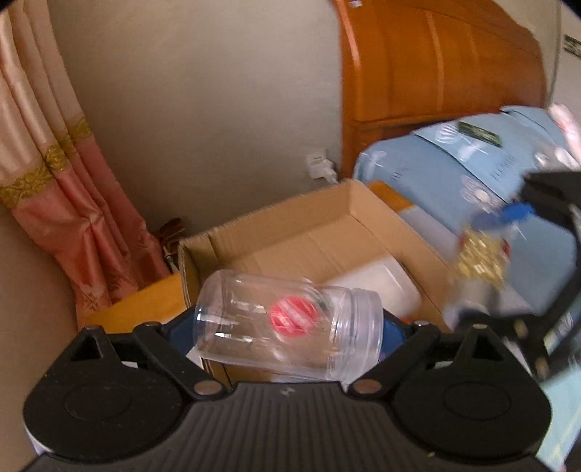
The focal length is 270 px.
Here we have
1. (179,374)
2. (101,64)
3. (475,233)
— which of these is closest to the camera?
(179,374)

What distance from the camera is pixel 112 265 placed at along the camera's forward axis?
1.684ft

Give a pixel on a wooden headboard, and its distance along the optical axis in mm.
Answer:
(436, 62), 653 mm

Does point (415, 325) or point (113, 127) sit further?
point (113, 127)

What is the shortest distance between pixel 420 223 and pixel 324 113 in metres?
0.628

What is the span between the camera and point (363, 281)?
0.262m

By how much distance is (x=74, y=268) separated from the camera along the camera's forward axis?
0.485 metres

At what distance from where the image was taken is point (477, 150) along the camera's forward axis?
60.5 centimetres

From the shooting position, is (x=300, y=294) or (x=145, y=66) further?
(x=145, y=66)

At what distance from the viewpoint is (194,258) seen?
324 millimetres

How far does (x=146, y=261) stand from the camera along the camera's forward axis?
0.666m

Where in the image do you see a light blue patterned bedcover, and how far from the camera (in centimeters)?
(454, 171), 65.0 centimeters

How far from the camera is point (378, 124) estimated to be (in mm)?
718

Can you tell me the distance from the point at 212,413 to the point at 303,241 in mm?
329

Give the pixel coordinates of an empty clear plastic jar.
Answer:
[287,323]

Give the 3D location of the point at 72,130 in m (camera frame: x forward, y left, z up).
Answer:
(0.385, 0.439, 0.232)

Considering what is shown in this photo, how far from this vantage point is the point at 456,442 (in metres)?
0.036

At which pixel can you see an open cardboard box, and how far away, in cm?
(291,232), 37.5 cm

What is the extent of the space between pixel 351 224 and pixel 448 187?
1.364 feet

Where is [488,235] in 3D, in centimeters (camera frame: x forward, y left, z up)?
(15.2, -14.1, 0.6)

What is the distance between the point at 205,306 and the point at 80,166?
20.16 inches
